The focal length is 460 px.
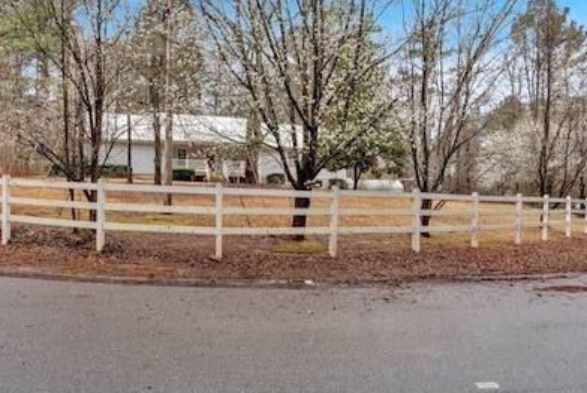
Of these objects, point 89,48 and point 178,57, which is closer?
point 89,48

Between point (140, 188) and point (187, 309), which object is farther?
point (140, 188)

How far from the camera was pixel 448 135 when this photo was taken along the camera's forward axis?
41.7 feet

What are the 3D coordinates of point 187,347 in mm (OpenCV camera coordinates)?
(-887, 1256, 3771)

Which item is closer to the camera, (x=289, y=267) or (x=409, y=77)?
(x=289, y=267)

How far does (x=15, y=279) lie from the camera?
227 inches

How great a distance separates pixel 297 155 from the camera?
9.92m

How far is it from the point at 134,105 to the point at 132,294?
27.0ft

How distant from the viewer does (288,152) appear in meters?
10.3

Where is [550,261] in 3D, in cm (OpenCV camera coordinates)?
(491, 127, 964)

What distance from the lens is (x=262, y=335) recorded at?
13.8 feet

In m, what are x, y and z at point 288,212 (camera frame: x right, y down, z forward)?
(-0.12, 0.28, 8.11)

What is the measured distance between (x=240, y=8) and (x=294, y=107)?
7.14 feet

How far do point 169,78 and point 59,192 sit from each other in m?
7.81

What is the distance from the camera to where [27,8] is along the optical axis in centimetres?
898

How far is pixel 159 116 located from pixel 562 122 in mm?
16615

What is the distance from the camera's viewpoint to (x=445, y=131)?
12.8m

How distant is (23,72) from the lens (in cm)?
1881

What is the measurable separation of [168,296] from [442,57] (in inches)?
406

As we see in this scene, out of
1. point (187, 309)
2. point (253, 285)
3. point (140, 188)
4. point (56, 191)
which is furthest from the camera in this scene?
point (56, 191)

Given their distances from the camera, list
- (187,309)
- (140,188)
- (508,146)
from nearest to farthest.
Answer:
(187,309), (140,188), (508,146)

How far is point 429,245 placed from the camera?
10.4 metres

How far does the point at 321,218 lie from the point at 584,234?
8640 millimetres
